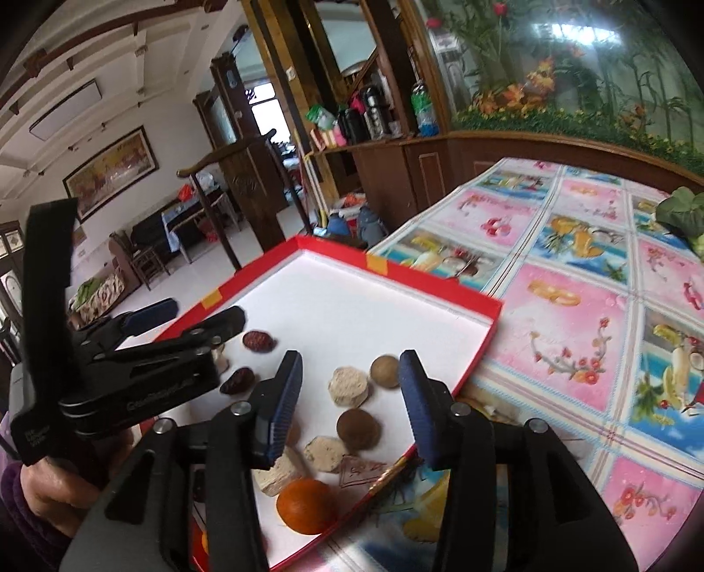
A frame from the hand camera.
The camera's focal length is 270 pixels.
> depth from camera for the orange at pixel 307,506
9.5 cm
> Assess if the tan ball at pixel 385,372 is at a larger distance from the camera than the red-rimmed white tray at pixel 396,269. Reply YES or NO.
NO
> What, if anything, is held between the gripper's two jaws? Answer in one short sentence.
The gripper's jaws are open and are not holding anything.
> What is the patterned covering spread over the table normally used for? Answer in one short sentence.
It is used to protect and decorate a table.
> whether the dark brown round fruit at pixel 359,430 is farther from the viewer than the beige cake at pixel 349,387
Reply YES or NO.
NO
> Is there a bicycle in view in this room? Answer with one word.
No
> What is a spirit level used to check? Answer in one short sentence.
A spirit level checks whether a surface is perfectly horizontal or vertical.
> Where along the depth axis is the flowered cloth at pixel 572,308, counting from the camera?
16.9 cm
